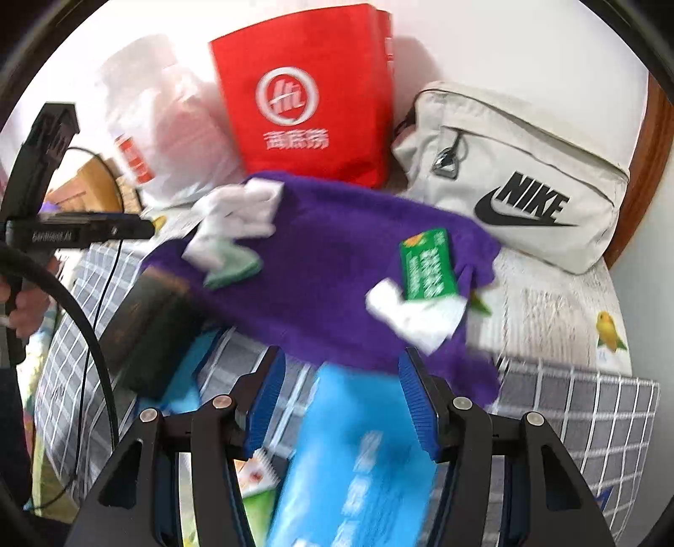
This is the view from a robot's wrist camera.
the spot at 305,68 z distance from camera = 22 cm
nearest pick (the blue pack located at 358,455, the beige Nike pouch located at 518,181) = The blue pack
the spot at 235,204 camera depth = 28 cm
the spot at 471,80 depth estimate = 26 cm
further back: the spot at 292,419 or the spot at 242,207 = The spot at 242,207
